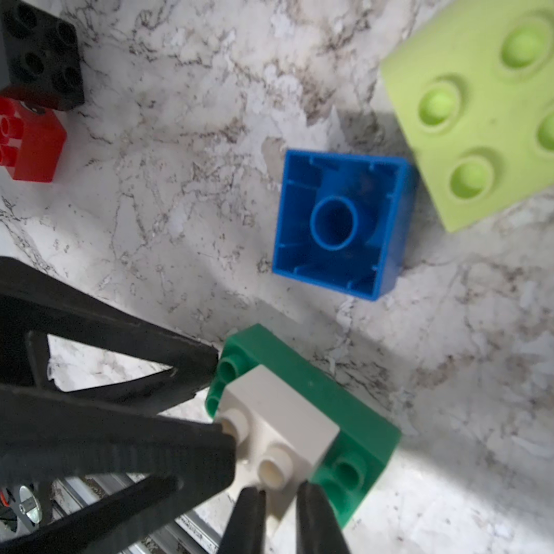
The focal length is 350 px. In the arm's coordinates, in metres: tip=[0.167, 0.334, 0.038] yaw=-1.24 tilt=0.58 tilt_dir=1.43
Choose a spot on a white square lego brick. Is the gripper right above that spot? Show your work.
White square lego brick: at (285, 434)
Where the gripper would land: (274, 509)
Offset right in the image ~ 0.001 m
Offset up in the image ~ 0.020 m
Image right, in the arm's axes = (cos(yaw), sin(yaw)) = (cos(-1.24), sin(-1.24)) = (0.325, -0.946)
Image up, in the arm's axes = (-sin(yaw), cos(yaw)) = (0.946, 0.325)
Move = offset right * image right + offset up * image up = 0.001 * (0.325, -0.946) + 0.020 * (0.946, 0.325) = (0.019, 0.006) m
New position = tip + move = (0.167, 0.334) + (0.019, 0.006) = (0.186, 0.340) m
Length of the move = sqrt(0.019**2 + 0.006**2) = 0.01992 m
Lined up (within 0.02 m)? 0.01992 < 0.02, so yes
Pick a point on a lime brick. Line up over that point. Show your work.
Lime brick: at (489, 81)
Where the gripper would land: (274, 509)
Offset right in the image ~ 0.039 m
Offset up in the image ~ 0.097 m
Image right, in the arm's axes = (cos(yaw), sin(yaw)) = (cos(-1.24), sin(-1.24)) = (0.325, -0.946)
Image up, in the arm's axes = (-sin(yaw), cos(yaw)) = (0.946, 0.325)
Move = offset right * image right + offset up * image up = 0.039 * (0.325, -0.946) + 0.097 * (0.946, 0.325) = (0.104, -0.005) m
New position = tip + move = (0.167, 0.334) + (0.104, -0.005) = (0.271, 0.329) m
Length of the move = sqrt(0.104**2 + (-0.005)**2) = 0.104 m
Lined up before the move (within 0.02 m)? 0.104 >= 0.02, so no
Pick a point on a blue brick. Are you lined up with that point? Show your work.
Blue brick: at (347, 198)
Where the gripper would land: (274, 509)
Offset right in the image ~ 0.010 m
Offset up in the image ~ 0.077 m
Image right, in the arm's axes = (cos(yaw), sin(yaw)) = (cos(-1.24), sin(-1.24)) = (0.325, -0.946)
Image up, in the arm's axes = (-sin(yaw), cos(yaw)) = (0.946, 0.325)
Move = offset right * image right + offset up * image up = 0.010 * (0.325, -0.946) + 0.077 * (0.946, 0.325) = (0.076, 0.016) m
New position = tip + move = (0.167, 0.334) + (0.076, 0.016) = (0.243, 0.350) m
Length of the move = sqrt(0.076**2 + 0.016**2) = 0.078 m
Lined up (within 0.02 m)? 0.078 >= 0.02, so no
